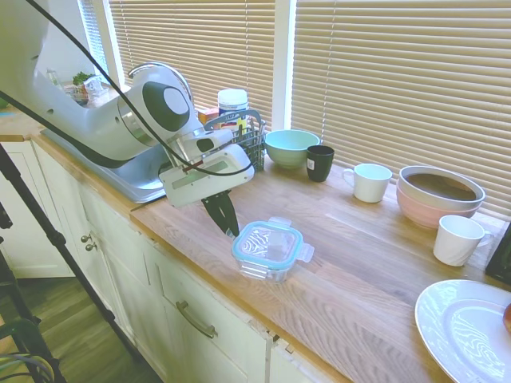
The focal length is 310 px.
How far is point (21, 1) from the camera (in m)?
0.291
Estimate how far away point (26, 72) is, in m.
0.353
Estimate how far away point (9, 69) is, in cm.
33.8
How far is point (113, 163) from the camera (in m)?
0.521
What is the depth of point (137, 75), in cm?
53.2
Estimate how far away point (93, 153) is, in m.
0.494
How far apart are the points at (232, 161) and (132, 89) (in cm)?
19.5
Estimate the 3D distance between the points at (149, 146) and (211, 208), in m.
0.185
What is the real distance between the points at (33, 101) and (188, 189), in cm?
29.3
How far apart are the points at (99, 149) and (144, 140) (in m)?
0.073
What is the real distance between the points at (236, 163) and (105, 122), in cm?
21.8
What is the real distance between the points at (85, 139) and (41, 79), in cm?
9.7
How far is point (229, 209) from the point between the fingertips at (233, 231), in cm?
5.4
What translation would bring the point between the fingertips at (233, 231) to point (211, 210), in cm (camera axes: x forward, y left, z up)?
-1.6, 4.3, 4.6
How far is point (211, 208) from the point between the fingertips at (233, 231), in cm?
6.8
